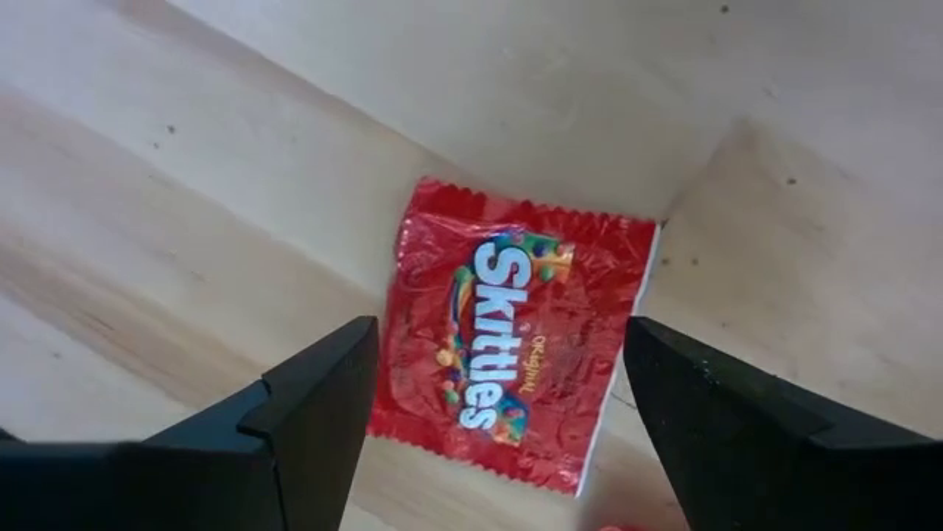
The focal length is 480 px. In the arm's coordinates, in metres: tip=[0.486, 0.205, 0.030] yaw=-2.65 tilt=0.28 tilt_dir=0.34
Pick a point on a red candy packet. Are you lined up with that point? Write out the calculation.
Red candy packet: pixel (519, 280)
Going straight down, the gripper lands at: (530, 309)
Gap right in the picture ~ -0.004 m
Gap up in the picture ~ 0.008 m
Picture right, in the arm's axes = (cos(yaw), sin(yaw)) = (cos(-2.65), sin(-2.65)) = (-0.882, -0.472)
Picture up, in the arm's axes = (-sin(yaw), cos(yaw)) = (0.472, -0.882)
Move = gap right * picture right + gap up * picture up = -0.004 * (-0.882, -0.472) + 0.008 * (0.472, -0.882) = (0.007, -0.005) m
Target = tip + move = (0.486, 0.205) + (0.007, -0.005) = (0.493, 0.200) m
Length of the move = sqrt(0.007**2 + (-0.005)**2) = 0.009 m
Lined up (within 0.02 m)? 0.009 < 0.02, so yes
